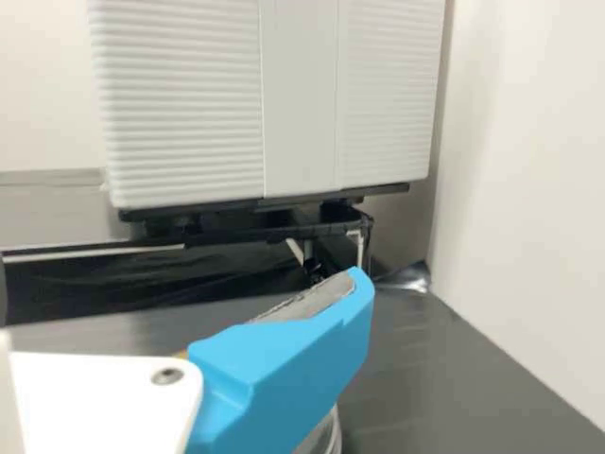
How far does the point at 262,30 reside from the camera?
0.350 m

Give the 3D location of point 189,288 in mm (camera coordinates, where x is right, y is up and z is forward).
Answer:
(-216, -120, 823)

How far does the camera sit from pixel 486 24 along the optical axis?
0.395m

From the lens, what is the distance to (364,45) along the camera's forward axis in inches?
15.42

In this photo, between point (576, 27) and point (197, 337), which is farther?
point (576, 27)

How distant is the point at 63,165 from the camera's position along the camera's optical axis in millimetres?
1168

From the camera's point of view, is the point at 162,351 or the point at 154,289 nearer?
the point at 162,351

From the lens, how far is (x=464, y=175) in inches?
17.77

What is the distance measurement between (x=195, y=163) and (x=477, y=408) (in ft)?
0.922

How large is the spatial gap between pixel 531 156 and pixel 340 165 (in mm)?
168

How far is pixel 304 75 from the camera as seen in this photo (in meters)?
0.376

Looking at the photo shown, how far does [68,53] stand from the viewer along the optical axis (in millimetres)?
1091

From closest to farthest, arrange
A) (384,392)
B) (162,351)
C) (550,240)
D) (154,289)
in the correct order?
1. (384,392)
2. (162,351)
3. (550,240)
4. (154,289)

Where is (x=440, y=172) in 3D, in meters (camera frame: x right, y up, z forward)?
(0.159, 0.062, 0.489)

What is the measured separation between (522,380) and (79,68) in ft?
4.050

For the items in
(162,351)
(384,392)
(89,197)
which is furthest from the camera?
(89,197)

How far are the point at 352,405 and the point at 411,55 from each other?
13.88 inches

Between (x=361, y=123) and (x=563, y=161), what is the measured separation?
176mm

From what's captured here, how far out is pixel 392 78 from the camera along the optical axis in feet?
1.366

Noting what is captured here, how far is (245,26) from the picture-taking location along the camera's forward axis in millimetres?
344

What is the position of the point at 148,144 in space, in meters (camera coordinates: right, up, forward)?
(-0.123, 0.067, 0.345)

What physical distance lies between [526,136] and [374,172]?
0.143 metres
